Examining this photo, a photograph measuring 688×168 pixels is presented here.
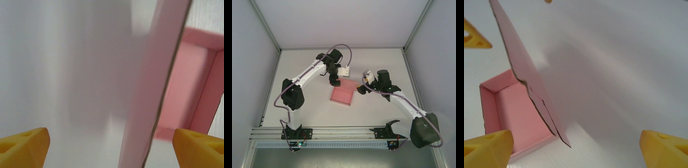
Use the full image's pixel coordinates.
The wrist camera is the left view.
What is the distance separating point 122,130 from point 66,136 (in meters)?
0.103

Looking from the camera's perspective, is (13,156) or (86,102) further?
(86,102)

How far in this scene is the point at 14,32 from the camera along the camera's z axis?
0.816ft

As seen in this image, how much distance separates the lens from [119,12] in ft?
0.735

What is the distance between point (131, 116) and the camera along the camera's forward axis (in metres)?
0.233

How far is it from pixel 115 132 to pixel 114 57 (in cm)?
13.0

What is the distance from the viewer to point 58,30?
0.239 meters

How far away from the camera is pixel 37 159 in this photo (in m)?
0.081

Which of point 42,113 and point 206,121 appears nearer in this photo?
point 206,121

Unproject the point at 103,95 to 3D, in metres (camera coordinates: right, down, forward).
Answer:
(-0.013, 0.020, 0.237)

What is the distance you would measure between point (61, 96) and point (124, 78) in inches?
4.63

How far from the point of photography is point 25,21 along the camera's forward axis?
24.4 centimetres

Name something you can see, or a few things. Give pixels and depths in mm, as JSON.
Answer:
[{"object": "raised lid panel", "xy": [157, 80], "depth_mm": 221}]

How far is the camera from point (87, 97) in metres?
0.241

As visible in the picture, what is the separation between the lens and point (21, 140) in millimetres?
71

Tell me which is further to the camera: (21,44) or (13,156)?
(21,44)

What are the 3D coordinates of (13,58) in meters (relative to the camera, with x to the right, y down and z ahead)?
(-0.180, -0.048, 0.253)

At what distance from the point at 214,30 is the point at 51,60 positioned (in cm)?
26.7
